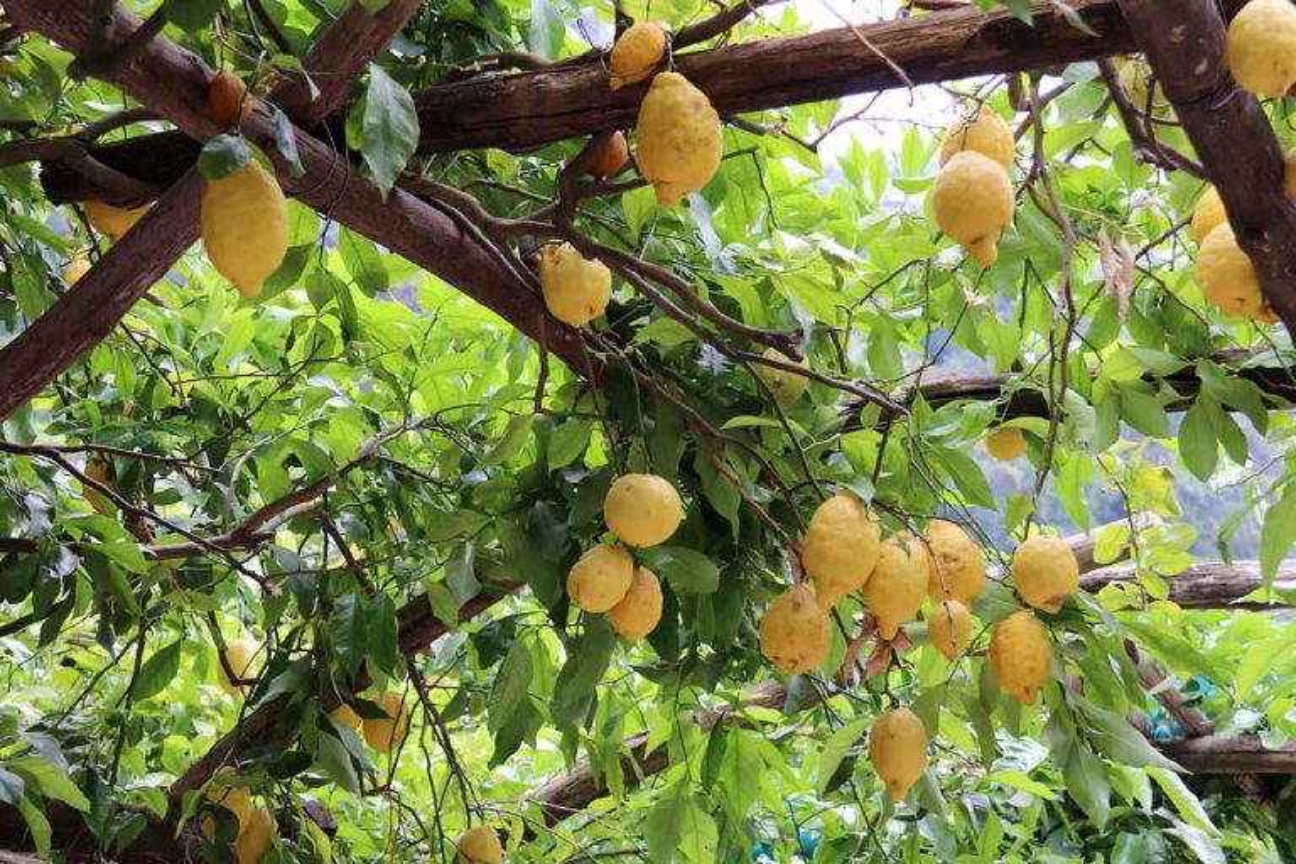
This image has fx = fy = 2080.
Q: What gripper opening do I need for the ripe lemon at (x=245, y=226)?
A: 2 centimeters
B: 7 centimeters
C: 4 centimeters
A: B
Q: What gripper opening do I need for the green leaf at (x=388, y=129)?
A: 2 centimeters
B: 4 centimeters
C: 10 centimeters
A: B
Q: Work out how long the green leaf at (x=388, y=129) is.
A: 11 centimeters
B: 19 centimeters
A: A
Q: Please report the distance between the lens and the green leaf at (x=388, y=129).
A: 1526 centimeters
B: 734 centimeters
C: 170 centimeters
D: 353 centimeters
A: C
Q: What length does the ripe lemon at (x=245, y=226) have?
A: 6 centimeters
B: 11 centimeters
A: B
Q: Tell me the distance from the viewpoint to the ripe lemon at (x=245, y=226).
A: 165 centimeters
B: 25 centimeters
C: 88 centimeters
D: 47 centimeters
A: A
